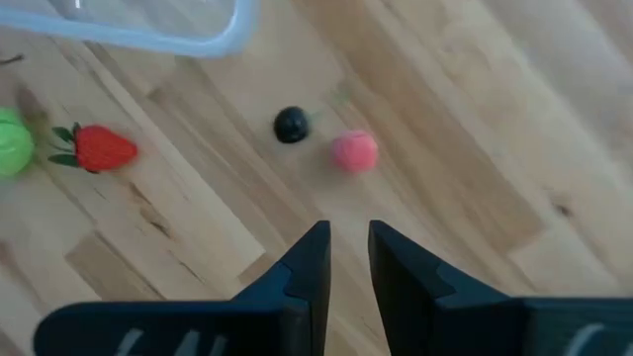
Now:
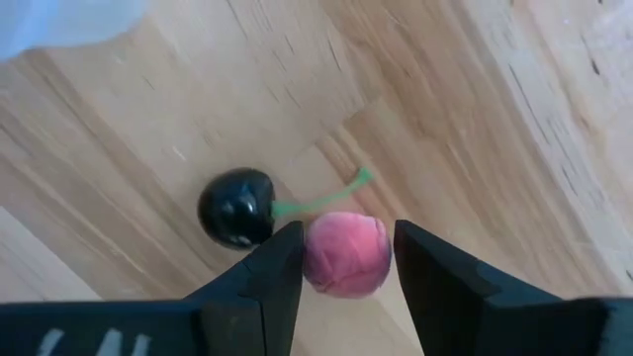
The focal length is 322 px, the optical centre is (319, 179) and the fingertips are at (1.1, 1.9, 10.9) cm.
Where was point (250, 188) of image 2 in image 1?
[297, 114]
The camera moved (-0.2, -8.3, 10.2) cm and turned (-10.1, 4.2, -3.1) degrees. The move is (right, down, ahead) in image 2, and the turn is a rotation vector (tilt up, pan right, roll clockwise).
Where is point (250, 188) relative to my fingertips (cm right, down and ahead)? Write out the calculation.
Match in image 1: (297, 114)
Lens distortion: small
Corrected for the turn = (297, 114) rotated by (10.1, -4.2, 3.1) degrees = (277, 49)
Disparity in y = 49 - 188 = -139 px
Pixels from centre = 49 - 179 = -130 px
Depth = (focal length * move down - pixels from centre * move ahead) / disparity = (322 * (-8.3) - (-130) * 10.2) / (-139) = (-2672.6 - (-1326)) / (-139) = -1346.6 / (-139) = 9.7 cm
Right of the camera = (x - centre x) * depth / focal length = (250 - 319) * 9.7 / 322 = -2.1 cm
Down from the camera = (y - centre y) * depth / focal length = (188 - 179) * 9.7 / 322 = 0.3 cm
Offset = (right, down, depth) - fingertips = (-2.1, 0.3, 9.7) - (1.1, 1.9, 10.9) = (-3.2, -1.6, -1.2) cm
Between the fingers? no
